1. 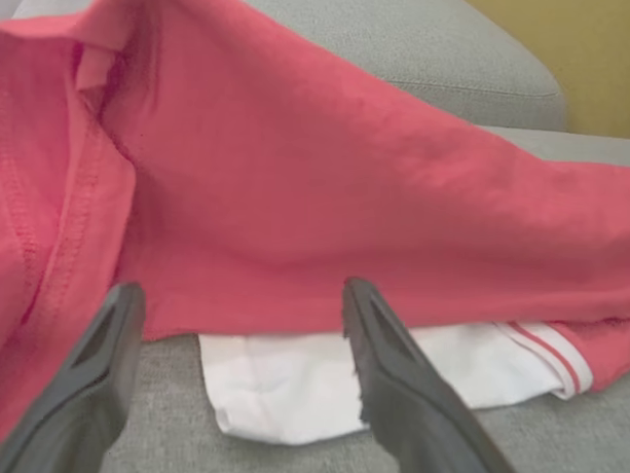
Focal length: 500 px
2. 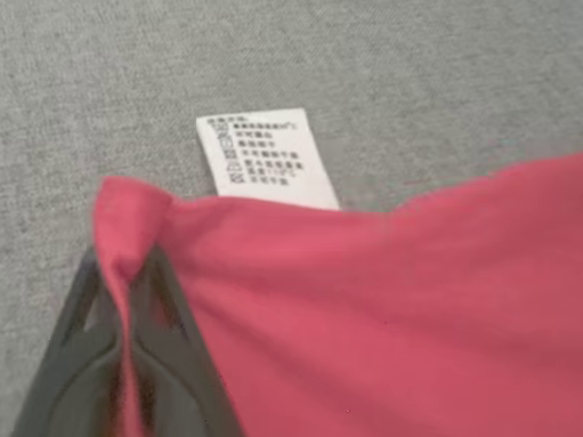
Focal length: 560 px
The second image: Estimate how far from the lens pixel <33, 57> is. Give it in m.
roughly 0.126 m
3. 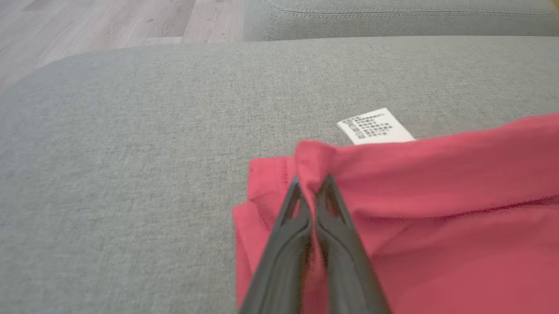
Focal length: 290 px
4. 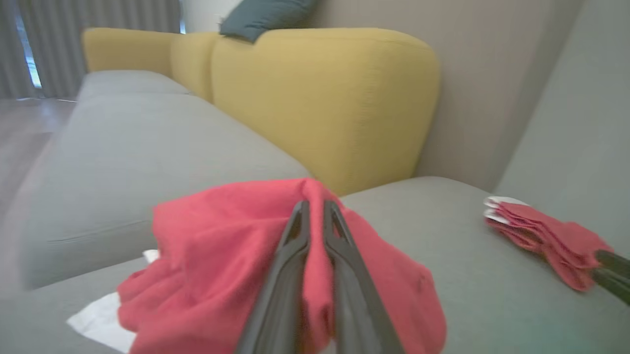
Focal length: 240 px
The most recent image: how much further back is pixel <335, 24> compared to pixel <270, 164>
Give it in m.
roughly 0.336 m
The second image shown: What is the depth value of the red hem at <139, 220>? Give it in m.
roughly 0.097 m
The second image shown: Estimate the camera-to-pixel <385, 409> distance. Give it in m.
roughly 0.100 m
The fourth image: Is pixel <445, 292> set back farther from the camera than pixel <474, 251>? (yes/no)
no
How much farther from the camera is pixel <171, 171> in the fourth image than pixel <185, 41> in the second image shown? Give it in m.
0.337 m
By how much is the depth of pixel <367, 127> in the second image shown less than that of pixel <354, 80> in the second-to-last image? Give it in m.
0.079 m
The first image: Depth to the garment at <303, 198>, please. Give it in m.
roughly 0.166 m
